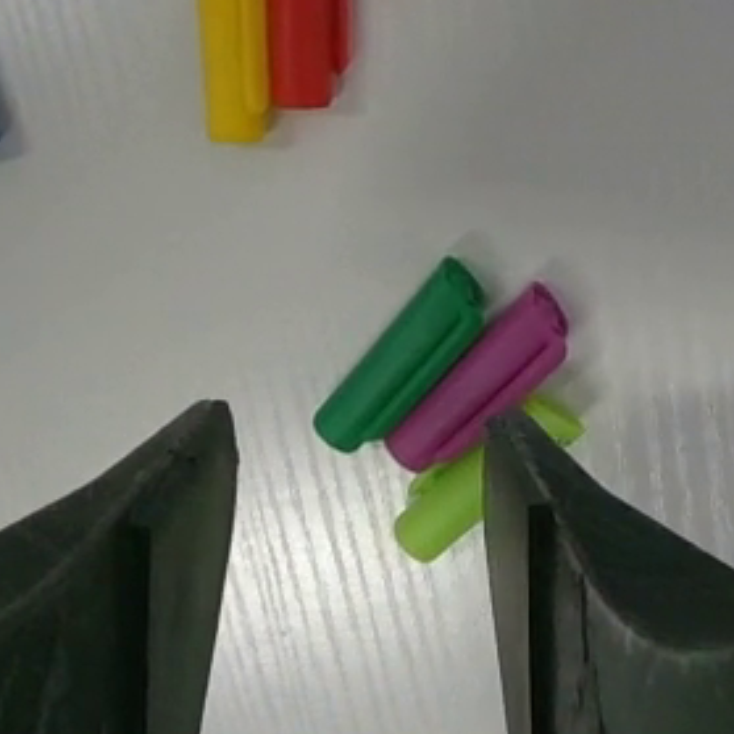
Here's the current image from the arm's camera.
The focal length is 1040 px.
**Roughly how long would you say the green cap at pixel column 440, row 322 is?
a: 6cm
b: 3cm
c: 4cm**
c

